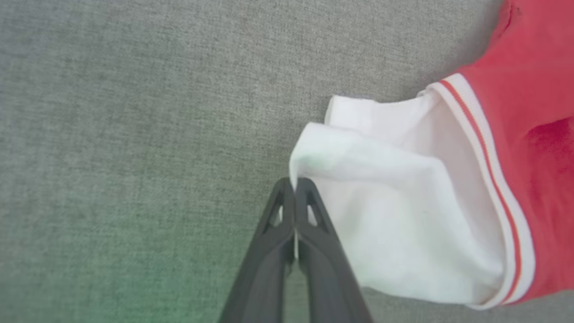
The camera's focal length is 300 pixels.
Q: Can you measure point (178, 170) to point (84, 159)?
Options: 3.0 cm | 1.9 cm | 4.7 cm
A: 3.0 cm
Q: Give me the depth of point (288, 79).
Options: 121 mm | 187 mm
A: 121 mm
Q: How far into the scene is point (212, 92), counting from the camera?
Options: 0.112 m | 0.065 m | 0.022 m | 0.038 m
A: 0.112 m
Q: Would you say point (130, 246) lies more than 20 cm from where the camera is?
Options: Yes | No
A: No
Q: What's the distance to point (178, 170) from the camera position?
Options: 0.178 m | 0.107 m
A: 0.107 m
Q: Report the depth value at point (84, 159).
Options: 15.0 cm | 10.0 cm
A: 10.0 cm
